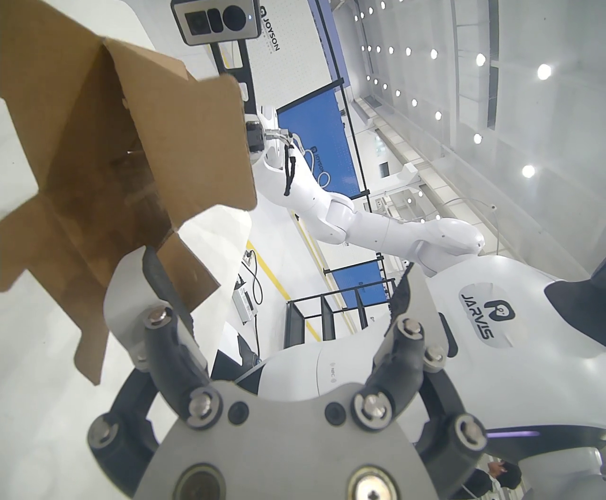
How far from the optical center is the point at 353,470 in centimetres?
4.6

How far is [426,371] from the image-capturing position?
72 mm

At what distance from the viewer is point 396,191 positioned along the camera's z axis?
564.5 cm

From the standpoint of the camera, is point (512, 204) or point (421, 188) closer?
point (512, 204)

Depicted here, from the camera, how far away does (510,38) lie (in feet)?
8.866

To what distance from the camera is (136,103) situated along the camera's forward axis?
0.073 meters

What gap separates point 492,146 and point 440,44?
2.179 metres

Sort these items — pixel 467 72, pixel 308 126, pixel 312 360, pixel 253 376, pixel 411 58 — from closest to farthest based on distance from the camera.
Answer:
pixel 312 360 < pixel 253 376 < pixel 308 126 < pixel 467 72 < pixel 411 58

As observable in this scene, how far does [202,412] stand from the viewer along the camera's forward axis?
0.054 metres

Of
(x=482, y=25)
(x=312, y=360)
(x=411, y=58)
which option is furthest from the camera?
(x=411, y=58)

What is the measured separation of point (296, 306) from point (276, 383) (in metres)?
1.866

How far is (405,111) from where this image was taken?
5759 millimetres

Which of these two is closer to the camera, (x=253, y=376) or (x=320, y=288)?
(x=253, y=376)

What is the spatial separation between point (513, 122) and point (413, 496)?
5.197m

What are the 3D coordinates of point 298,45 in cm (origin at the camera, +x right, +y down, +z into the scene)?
(9.5, -210.2, 218.1)

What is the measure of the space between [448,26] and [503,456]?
5.972m

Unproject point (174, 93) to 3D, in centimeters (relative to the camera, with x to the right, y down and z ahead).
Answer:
(-3.7, -5.2, 7.1)

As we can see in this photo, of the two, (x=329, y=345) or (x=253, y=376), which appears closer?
(x=329, y=345)

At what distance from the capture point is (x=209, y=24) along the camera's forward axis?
16.7 centimetres

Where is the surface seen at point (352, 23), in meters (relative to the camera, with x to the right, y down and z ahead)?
(1.575, -5.719, 5.250)

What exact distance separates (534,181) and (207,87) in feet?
16.957

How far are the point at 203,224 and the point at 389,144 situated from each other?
6724 millimetres

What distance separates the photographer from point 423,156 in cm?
554.7
